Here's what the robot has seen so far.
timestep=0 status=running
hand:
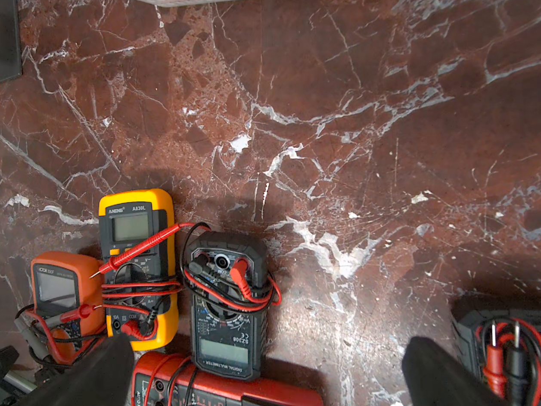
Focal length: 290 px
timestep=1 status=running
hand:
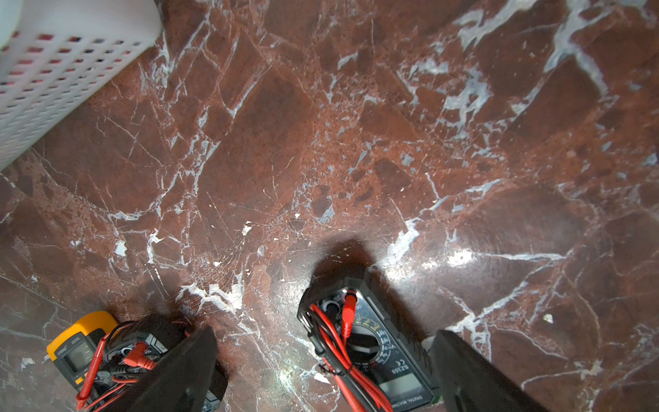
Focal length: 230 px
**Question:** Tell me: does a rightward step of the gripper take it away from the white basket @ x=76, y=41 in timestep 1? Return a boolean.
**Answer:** True

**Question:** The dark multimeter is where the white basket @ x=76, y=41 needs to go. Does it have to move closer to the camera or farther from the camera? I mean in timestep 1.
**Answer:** farther

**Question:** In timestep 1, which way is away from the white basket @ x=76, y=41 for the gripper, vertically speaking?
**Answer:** down

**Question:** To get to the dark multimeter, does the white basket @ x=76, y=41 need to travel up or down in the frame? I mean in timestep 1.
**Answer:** down

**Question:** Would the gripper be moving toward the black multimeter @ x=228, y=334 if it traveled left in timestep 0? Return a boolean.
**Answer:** True

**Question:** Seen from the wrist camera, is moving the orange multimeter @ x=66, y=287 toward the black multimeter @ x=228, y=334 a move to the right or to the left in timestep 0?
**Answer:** right

